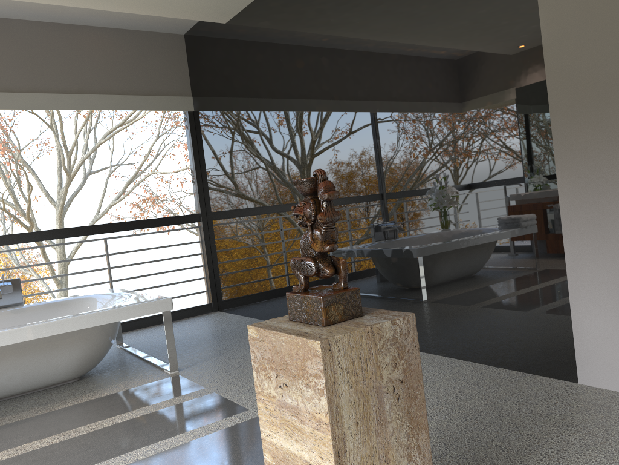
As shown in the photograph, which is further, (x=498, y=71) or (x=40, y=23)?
(x=40, y=23)

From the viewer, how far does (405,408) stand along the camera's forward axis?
4.16 feet

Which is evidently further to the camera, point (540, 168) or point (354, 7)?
point (354, 7)

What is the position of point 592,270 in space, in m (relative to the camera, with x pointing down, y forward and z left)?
(0.20, 2.44, -1.29)

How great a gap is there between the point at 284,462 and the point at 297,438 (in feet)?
0.36

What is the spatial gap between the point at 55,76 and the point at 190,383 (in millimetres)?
3333

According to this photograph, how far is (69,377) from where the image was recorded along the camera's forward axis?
3.60 m

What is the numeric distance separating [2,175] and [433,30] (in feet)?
48.1

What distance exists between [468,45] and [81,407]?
2957 mm

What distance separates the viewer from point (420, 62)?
10.2ft

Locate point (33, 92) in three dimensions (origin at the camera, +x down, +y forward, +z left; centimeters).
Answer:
(-123, 489, 252)

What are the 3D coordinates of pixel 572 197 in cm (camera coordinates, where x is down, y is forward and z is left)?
(-14, 248, -121)

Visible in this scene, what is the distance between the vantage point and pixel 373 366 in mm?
1218

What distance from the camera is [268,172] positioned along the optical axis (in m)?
4.65

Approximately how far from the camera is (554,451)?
1948 mm

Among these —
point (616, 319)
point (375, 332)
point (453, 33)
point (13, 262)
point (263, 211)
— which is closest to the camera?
point (375, 332)

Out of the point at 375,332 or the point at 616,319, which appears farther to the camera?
the point at 616,319

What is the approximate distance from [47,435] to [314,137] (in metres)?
2.58

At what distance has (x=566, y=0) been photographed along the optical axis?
2.40 meters

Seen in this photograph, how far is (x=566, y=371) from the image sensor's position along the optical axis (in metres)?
2.60

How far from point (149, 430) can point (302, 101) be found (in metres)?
2.57

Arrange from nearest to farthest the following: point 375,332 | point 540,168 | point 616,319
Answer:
1. point 375,332
2. point 616,319
3. point 540,168

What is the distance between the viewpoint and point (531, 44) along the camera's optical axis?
255 centimetres
